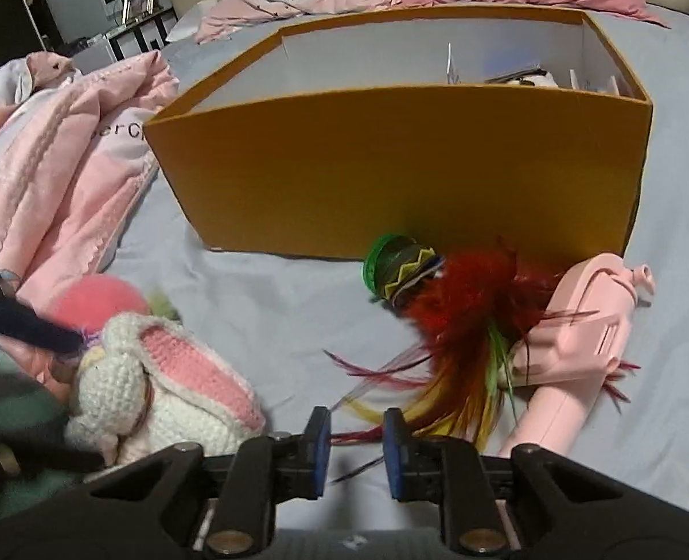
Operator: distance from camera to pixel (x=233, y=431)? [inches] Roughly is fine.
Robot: Approx. 7 inches.
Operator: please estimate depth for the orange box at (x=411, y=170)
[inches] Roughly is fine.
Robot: Approx. 8 inches.
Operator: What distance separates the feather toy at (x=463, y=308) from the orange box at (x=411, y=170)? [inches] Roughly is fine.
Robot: Approx. 3 inches.
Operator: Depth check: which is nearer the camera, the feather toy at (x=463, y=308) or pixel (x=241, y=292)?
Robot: The feather toy at (x=463, y=308).
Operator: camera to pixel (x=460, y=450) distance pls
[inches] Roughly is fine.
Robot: Approx. 3 inches.
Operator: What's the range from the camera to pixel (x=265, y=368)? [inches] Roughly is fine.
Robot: Approx. 9 inches.
